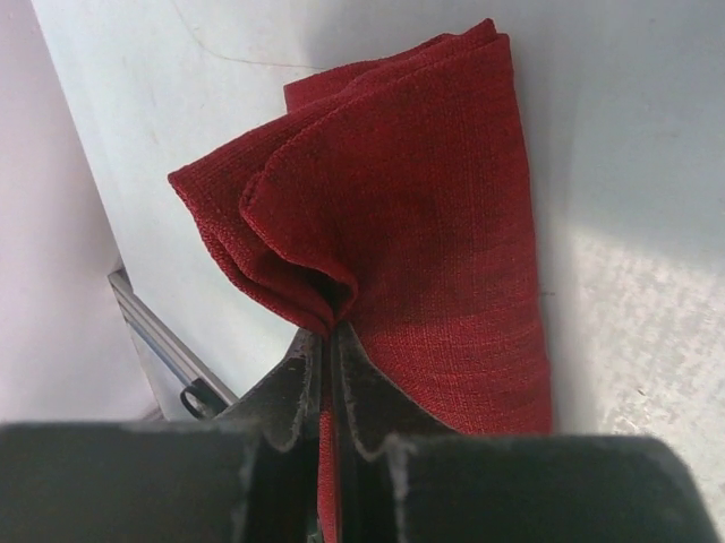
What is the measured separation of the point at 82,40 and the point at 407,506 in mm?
393

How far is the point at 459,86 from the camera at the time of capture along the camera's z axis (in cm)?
12.5

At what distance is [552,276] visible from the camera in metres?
0.15

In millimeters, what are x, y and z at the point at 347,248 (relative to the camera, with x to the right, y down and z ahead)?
(-5, -6, 136)

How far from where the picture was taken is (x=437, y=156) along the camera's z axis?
0.13 metres

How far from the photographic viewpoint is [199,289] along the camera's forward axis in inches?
14.83

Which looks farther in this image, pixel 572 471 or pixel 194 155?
pixel 194 155

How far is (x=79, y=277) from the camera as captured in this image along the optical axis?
1.883 feet

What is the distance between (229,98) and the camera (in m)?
0.23

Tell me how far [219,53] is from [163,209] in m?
0.17

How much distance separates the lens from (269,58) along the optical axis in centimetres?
19.3

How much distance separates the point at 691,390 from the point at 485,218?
70 millimetres

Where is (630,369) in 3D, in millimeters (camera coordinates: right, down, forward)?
(76, 28, 143)

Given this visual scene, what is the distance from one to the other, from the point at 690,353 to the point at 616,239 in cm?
3.5

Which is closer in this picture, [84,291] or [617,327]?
[617,327]

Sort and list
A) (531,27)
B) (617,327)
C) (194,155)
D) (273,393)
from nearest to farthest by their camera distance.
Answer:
1. (273,393)
2. (531,27)
3. (617,327)
4. (194,155)

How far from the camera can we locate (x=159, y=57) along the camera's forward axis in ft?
0.84

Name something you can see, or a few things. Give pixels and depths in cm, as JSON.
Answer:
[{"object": "cloth", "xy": [403, 214], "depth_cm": 13.8}, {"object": "aluminium frame post", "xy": [170, 351], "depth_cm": 52.6}]
